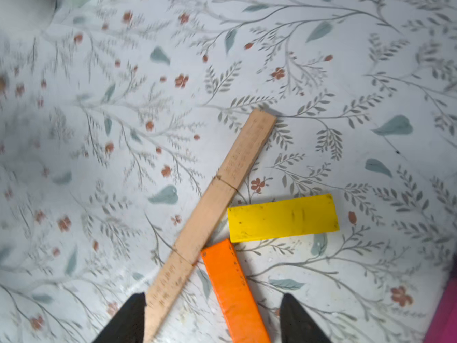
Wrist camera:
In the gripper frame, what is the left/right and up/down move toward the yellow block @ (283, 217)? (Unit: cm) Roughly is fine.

Right 6 centimeters; down 3 centimeters.

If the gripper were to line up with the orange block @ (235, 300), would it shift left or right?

Right.

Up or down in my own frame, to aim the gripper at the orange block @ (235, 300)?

Down.

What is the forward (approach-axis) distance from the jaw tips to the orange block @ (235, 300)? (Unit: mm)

67 millimeters.

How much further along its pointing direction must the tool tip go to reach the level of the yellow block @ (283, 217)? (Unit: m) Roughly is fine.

0.10 meters.

